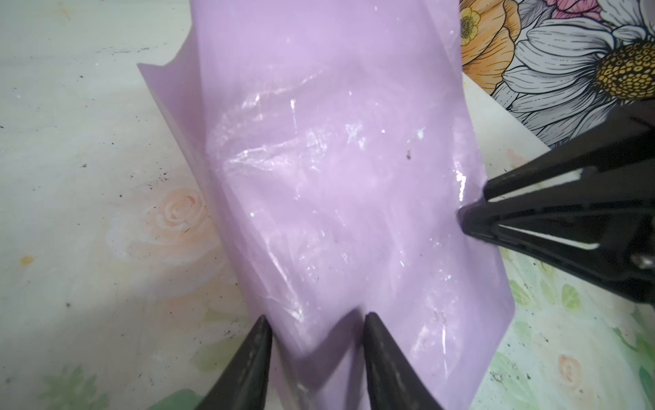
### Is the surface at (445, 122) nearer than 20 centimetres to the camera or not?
yes

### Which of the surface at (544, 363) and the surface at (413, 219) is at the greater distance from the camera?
surface at (544, 363)

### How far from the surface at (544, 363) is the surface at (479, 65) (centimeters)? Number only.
54

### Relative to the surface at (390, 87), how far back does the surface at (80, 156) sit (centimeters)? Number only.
8

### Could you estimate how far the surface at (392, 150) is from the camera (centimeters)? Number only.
11

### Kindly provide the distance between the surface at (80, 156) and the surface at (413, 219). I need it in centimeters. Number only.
25

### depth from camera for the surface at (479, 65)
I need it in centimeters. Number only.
52

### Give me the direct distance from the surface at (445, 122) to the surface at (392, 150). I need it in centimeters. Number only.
4

